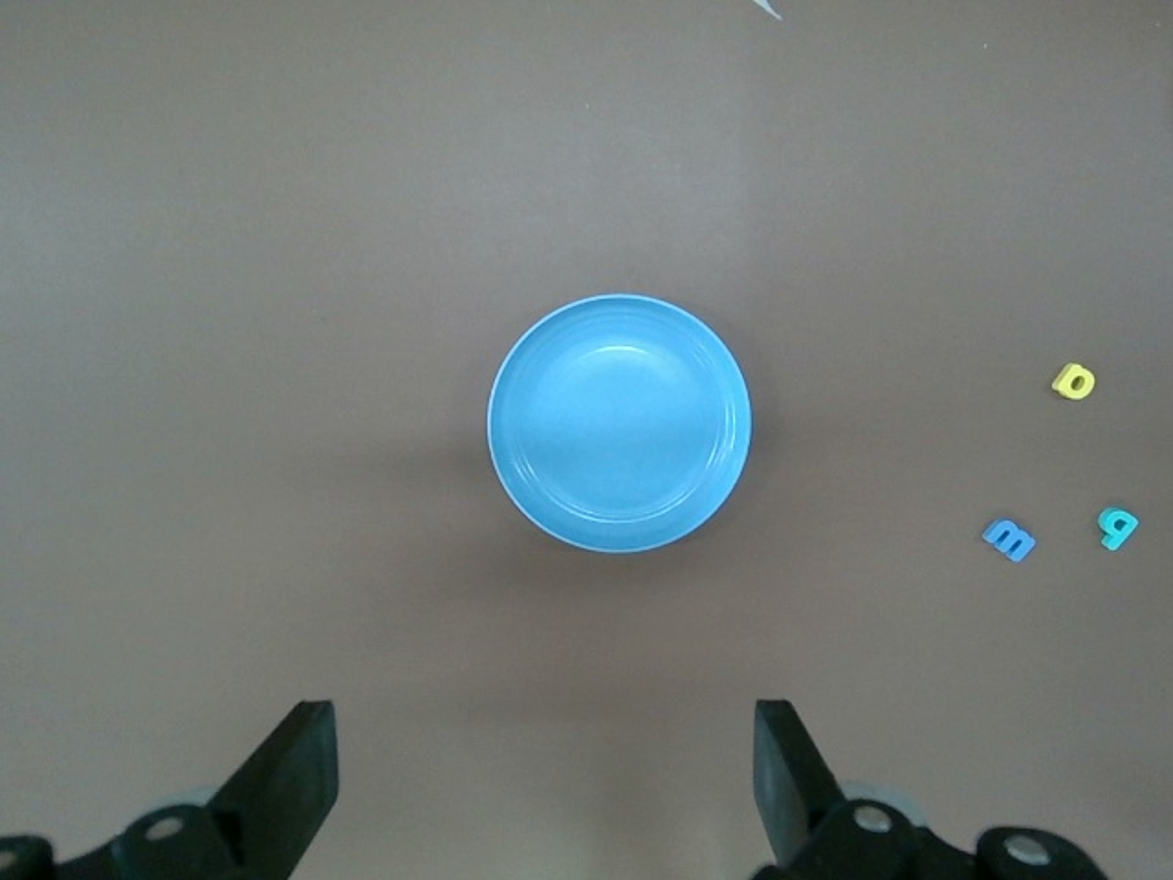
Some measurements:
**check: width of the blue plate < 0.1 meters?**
no

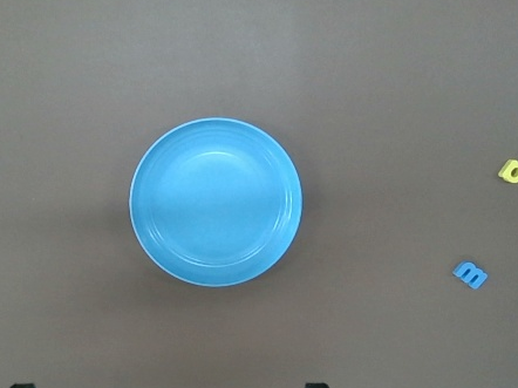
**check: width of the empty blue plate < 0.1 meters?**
no

